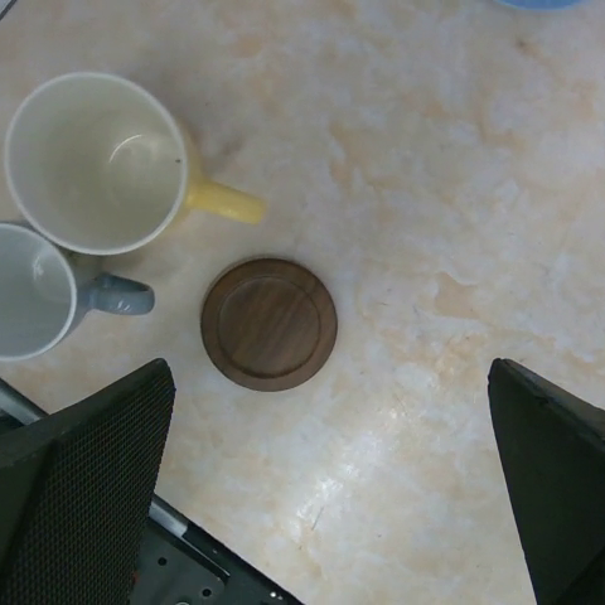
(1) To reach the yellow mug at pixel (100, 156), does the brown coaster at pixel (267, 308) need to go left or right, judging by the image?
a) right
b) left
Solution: b)
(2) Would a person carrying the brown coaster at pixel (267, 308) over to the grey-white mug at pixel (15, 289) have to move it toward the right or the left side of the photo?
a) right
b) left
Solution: b)
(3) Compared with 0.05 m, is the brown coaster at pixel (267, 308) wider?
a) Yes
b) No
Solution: a)
